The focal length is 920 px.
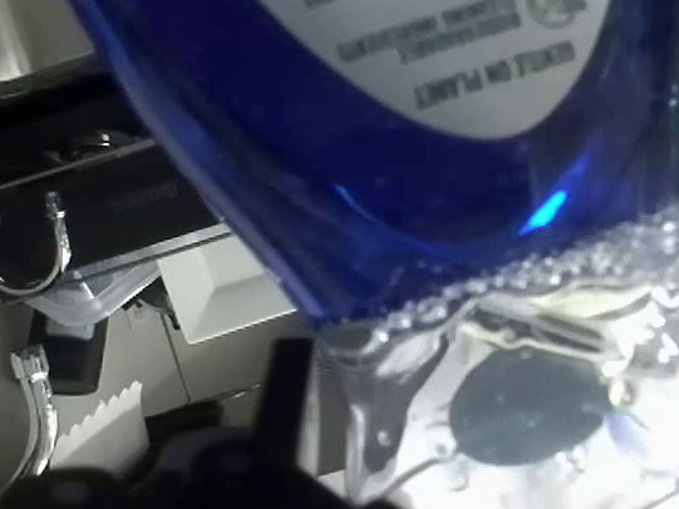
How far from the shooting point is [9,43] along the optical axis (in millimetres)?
797

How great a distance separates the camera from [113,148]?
81.5 cm

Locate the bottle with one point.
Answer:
(407, 55)

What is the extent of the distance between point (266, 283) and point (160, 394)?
10.41 inches

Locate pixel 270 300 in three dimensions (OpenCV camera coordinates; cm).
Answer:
(-5.9, 4.0, 80.7)

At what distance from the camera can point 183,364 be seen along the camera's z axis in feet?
3.492

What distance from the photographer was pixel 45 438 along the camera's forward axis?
0.621 meters

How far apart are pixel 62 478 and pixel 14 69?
74.8cm

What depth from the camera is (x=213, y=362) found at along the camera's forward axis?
1059mm

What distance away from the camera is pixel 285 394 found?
5.33 inches

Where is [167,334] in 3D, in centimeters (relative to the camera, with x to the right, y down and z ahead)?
(-19.6, 9.2, 107.7)

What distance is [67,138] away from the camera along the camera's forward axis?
0.821m

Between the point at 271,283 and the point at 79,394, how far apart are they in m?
0.239

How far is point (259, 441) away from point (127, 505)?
0.019 m

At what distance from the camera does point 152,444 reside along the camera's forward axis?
877 mm
